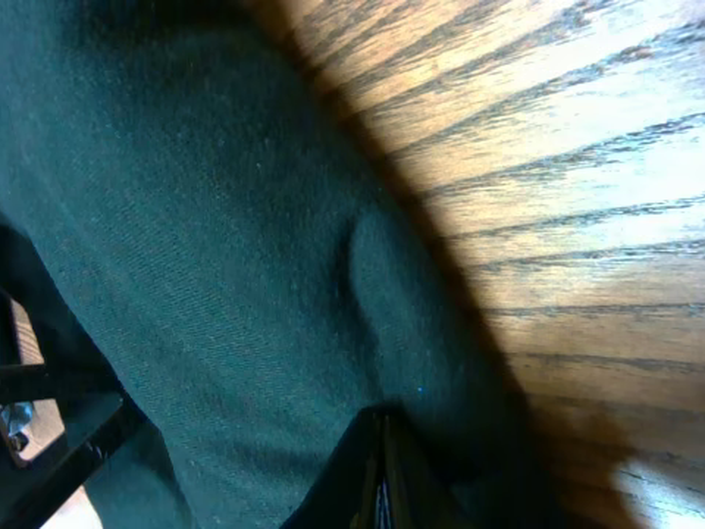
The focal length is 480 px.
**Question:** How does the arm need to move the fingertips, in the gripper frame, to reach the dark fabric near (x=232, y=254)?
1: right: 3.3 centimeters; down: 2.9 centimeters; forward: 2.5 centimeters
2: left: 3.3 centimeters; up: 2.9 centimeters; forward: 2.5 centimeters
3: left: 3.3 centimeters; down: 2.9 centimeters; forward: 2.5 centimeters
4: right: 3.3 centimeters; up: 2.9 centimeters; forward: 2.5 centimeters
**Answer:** 2

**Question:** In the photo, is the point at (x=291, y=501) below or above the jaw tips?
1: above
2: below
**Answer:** 2

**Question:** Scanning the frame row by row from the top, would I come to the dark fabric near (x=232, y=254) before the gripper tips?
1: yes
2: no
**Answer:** 1

